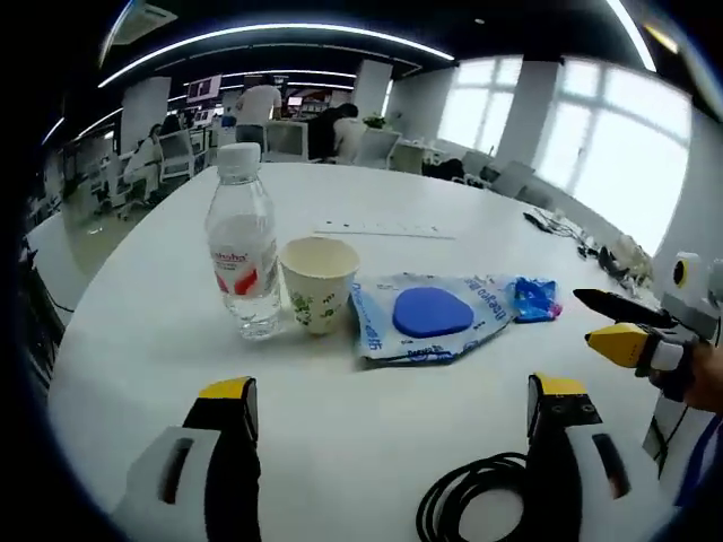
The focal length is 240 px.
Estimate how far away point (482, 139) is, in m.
2.883
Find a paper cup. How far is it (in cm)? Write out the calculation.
Position in the image: (320, 265)
Opposite edges: (298, 321), (327, 238)
Size in the image = sqrt((327 - 298)^2 + (321 - 238)^2) = 88 px
Physical size: about 8.6 cm
Distance from the camera = focal length * physical size / size in the image = 240 * 8.6 / 88 = 23.5 cm
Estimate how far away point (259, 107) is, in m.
1.661
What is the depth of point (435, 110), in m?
3.749
